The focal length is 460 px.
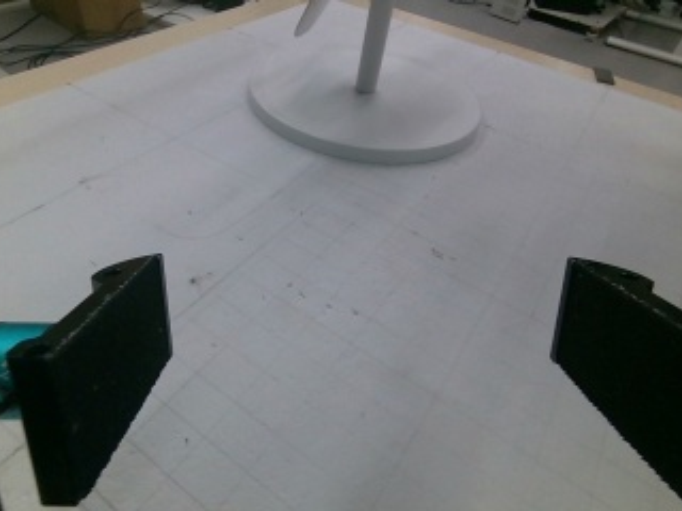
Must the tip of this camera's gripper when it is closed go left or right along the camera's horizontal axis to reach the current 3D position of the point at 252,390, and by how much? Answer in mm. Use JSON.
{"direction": "left", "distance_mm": 44}

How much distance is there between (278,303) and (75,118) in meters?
0.241

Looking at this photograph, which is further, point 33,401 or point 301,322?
point 301,322

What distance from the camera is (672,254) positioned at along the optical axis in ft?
1.063

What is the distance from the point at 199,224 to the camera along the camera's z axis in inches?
11.06

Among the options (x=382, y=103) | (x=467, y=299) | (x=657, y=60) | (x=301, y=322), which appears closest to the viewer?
(x=301, y=322)

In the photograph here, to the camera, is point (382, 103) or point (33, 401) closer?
point (33, 401)

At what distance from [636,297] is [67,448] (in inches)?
3.54

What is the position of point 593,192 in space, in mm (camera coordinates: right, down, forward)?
(195, -49, 368)

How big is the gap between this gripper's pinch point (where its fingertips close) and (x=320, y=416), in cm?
11.1

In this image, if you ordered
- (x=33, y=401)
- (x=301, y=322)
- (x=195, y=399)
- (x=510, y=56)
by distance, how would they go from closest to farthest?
1. (x=33, y=401)
2. (x=195, y=399)
3. (x=301, y=322)
4. (x=510, y=56)

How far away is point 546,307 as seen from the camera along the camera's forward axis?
0.271 m

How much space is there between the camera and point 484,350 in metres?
0.243

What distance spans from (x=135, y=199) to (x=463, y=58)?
417 millimetres

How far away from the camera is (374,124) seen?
375mm

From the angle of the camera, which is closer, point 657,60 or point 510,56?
point 510,56

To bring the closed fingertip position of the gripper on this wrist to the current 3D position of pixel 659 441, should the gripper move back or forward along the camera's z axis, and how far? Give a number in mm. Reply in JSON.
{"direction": "back", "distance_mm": 40}

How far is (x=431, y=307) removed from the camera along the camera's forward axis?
0.848ft

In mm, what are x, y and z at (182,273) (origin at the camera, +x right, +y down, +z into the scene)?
(-88, 10, 251)

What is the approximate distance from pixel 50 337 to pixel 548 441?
21.3 centimetres

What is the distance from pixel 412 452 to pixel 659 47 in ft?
10.496

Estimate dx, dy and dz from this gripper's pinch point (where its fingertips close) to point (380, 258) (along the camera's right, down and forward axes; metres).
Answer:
(0.020, -0.006, 0.167)

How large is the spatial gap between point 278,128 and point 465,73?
25.2 cm

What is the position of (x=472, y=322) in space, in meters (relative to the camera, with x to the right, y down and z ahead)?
(0.071, 0.036, 0.255)

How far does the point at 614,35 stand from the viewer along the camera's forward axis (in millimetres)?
2694

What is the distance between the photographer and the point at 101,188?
0.959 feet

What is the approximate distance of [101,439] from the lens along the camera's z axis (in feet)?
0.224
